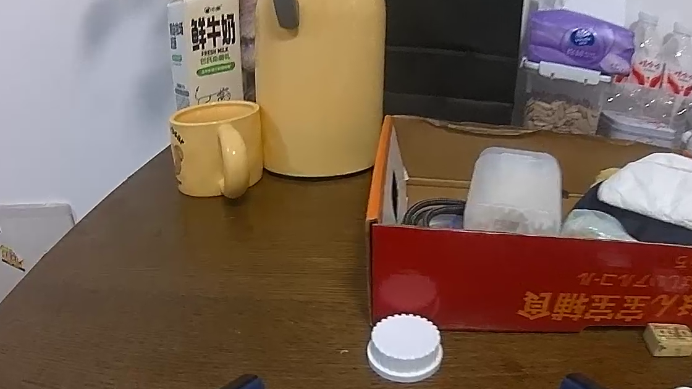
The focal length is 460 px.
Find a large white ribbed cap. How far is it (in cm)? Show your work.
Location: (405, 347)
Edge pixels: (367, 348), (442, 348)
Apparent size = 442 − 367 = 75 px
Real size ≈ 4.0 cm
Depth = focal length × real size ÷ apparent size = 460 × 4.0 ÷ 75 = 24.5 cm
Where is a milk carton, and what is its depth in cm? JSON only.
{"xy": [206, 43], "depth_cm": 45.7}
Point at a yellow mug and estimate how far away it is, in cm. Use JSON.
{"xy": [216, 150], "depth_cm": 39.2}
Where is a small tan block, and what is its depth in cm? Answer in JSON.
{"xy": [670, 339], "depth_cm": 25.8}
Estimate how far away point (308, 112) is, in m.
0.430
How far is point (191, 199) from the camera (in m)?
0.419
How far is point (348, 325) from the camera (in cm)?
27.6
